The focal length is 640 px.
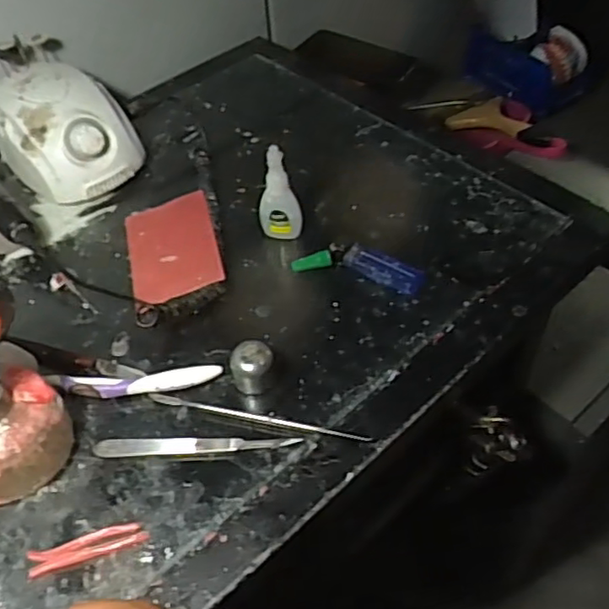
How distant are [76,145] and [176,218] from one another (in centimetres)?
10.7

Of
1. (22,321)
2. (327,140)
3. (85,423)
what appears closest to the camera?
(85,423)

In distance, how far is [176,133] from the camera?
0.662 meters

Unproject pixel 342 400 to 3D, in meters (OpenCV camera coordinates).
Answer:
(0.027, 0.067, 0.448)

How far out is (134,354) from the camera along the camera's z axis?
0.486 metres

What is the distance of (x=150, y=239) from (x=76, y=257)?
0.067m

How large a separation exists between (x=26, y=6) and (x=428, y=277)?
46.4 centimetres

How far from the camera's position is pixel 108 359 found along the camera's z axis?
0.485 m

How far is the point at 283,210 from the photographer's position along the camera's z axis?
1.736 feet

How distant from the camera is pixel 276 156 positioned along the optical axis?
1.630 feet

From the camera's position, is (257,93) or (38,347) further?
(257,93)

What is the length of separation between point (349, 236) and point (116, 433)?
25.0cm

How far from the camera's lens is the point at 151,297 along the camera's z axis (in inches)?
20.04

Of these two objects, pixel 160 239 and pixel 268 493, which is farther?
pixel 160 239

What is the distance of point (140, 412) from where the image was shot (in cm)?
45.5

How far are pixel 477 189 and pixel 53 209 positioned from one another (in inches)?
15.34

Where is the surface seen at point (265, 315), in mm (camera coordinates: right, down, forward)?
(-31, 8, 504)

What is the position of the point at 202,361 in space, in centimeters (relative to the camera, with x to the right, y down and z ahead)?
(-7.5, 4.2, 47.5)

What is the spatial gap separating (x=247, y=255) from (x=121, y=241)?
0.383ft

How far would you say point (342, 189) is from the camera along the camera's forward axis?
0.590 m

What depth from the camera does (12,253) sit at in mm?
556

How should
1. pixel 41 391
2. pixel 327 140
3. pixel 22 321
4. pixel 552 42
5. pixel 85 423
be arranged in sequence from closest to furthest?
pixel 41 391 < pixel 85 423 < pixel 22 321 < pixel 327 140 < pixel 552 42

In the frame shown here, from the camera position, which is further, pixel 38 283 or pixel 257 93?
pixel 257 93
